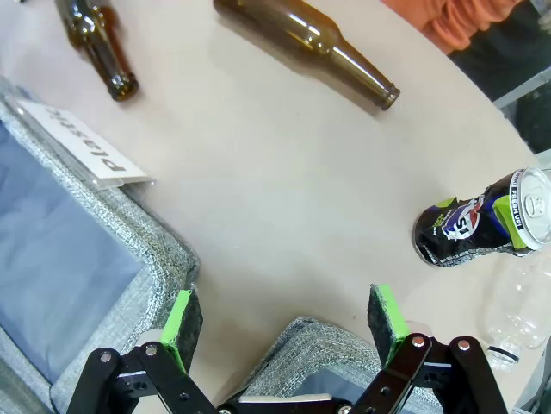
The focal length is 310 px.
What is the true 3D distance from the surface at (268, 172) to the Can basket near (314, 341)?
Roughly 14.4 cm
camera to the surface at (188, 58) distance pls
Roughly 26.7 cm
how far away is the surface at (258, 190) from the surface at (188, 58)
Roughly 14.6 cm
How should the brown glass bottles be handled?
Grip them firmly but gently, since glass can slip or break if dropped.
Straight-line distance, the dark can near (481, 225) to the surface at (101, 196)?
Roughly 25.1 cm
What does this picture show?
A gripper with green-edged fingers is over a pale table that holds brown glass bottles, a dark drink can, a clear plastic bottle and grey fabric baskets.
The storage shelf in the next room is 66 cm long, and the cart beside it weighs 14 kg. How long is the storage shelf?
66 cm
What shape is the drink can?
The can is a cylinder.
